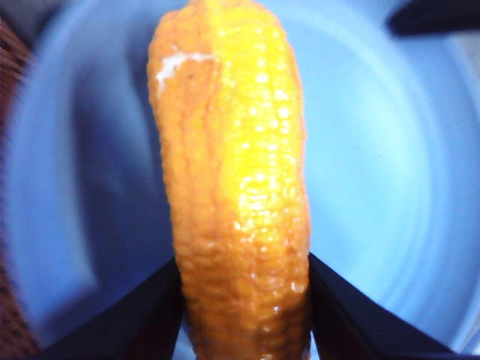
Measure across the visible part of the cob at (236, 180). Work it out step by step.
Real size ≈ 4.2 cm
Edges: (165, 185), (303, 176)
Size in pixels = √((303 − 165)² + (185 − 176)²) = 138 px
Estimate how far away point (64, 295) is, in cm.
10.2
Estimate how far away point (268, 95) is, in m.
0.096
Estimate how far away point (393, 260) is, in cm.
17.3
